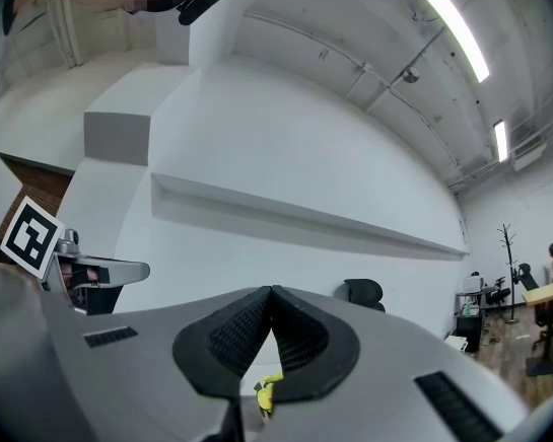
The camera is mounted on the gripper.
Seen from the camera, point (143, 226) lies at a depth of 549 mm.
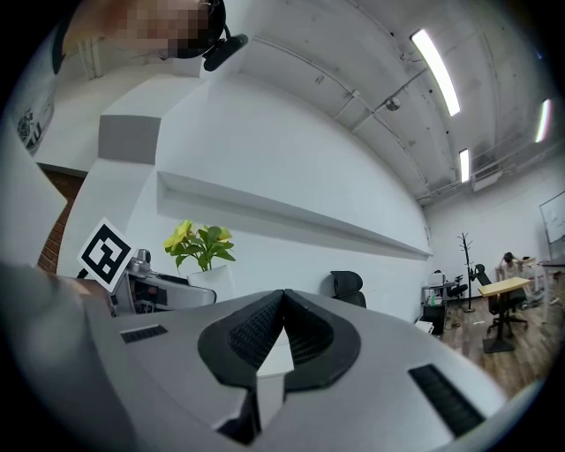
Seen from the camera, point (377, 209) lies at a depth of 1212 mm.
